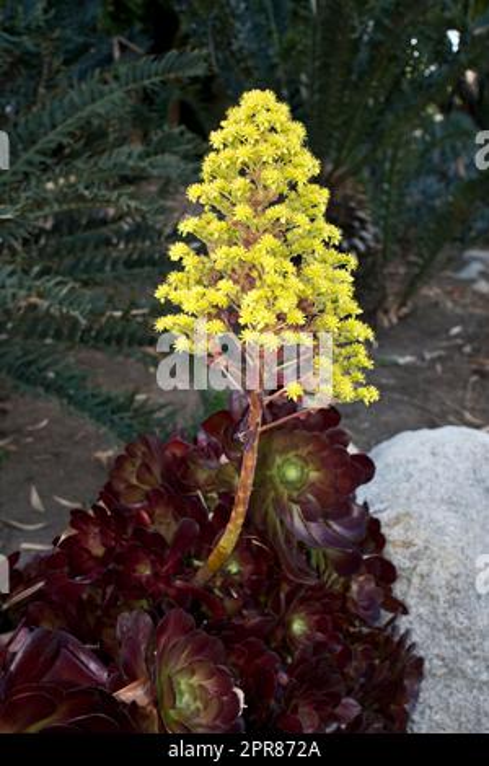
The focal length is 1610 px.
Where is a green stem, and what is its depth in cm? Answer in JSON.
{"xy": [240, 494], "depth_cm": 153.9}
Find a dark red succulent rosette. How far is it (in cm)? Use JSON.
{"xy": [312, 489], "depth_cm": 162.4}
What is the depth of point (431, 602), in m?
1.900
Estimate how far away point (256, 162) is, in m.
1.475
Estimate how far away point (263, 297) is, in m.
1.408
